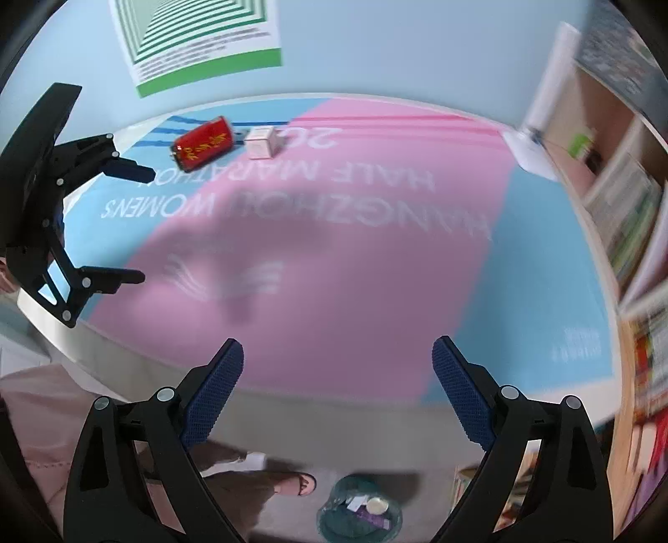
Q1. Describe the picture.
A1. Black gripper jaws hang over a table with a pink and blue printed cover holding a red can and a small pale box, with bookshelves to the right and a person's leg and a bin below.

Q2. how much further back is point [376, 176] compared to the table cover at [375, 271]
A2. 72 mm.

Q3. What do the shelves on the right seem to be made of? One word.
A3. Wood

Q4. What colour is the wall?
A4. The wall is light blue.

Q5. How far is point [456, 72] located from the red can at [203, 143]?
A5. 558 mm.

